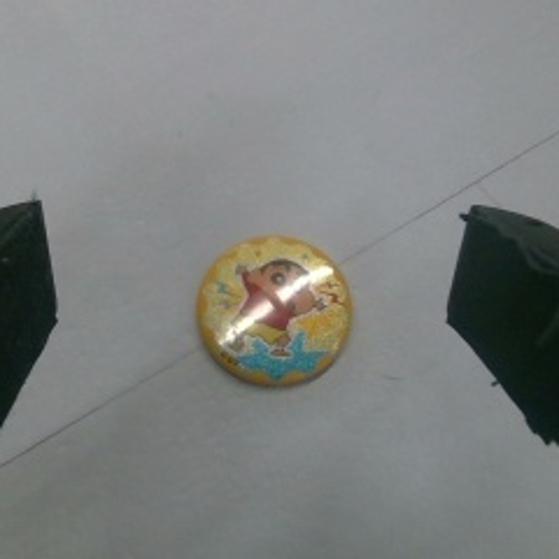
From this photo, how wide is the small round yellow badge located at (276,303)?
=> Approx. 4 cm.
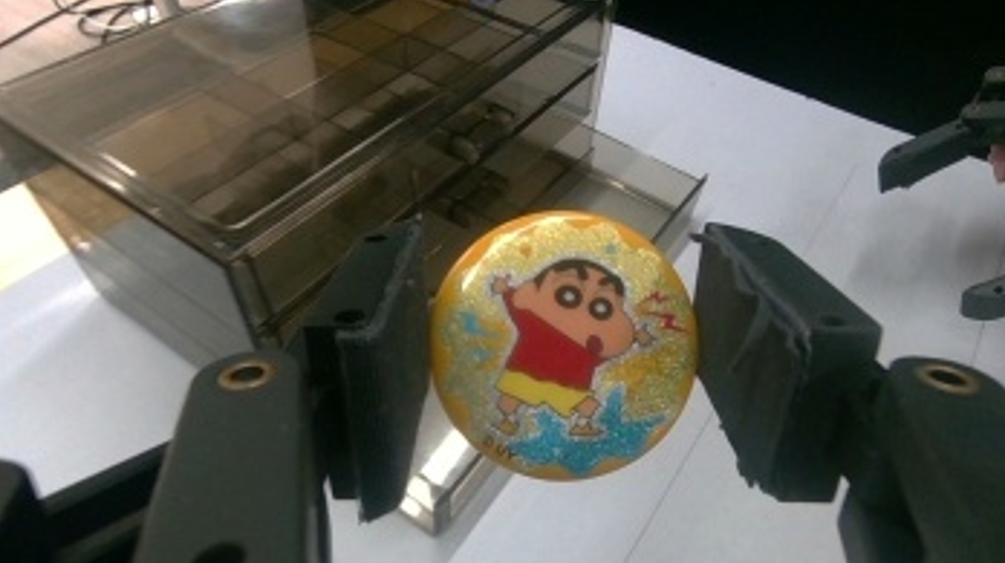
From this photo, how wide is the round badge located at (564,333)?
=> Approx. 4 cm.
